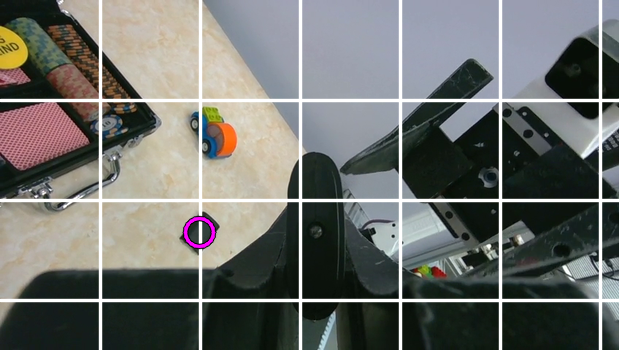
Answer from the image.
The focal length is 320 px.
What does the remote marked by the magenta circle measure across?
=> 39 millimetres
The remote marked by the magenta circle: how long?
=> 58 millimetres
